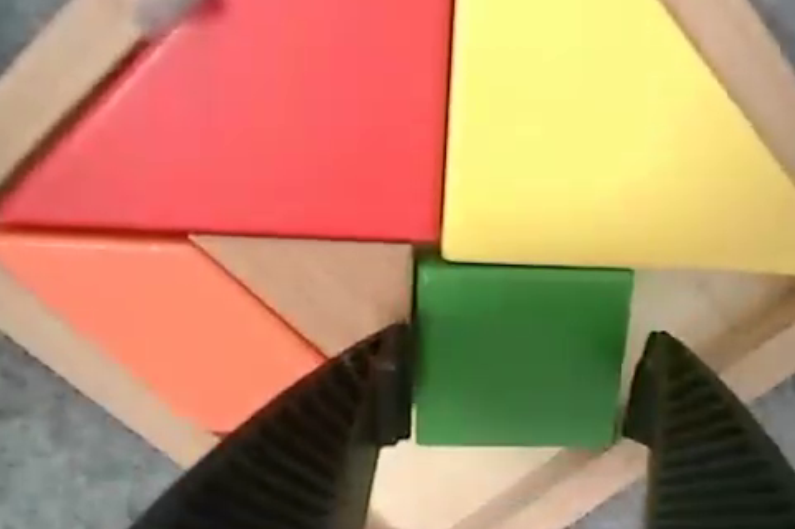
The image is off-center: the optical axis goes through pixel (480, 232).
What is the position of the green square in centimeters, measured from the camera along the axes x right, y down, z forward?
(0.7, 2.0, 12.6)
